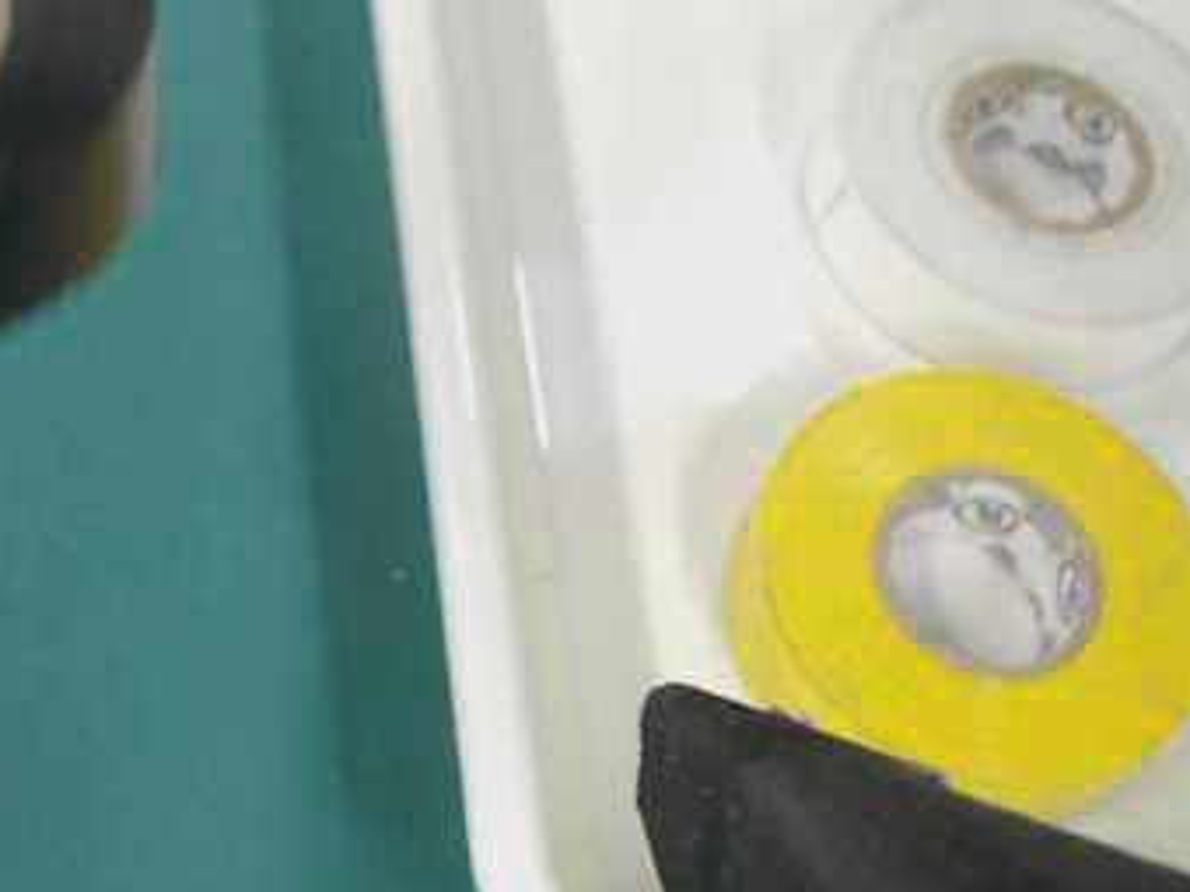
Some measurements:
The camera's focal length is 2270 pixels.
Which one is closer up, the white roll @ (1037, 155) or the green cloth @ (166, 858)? The green cloth
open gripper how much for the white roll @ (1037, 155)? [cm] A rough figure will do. About 7 cm
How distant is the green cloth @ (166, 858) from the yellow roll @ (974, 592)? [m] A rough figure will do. About 0.14 m
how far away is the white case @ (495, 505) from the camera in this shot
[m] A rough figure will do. About 0.33 m
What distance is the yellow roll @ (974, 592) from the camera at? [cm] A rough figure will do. About 36 cm
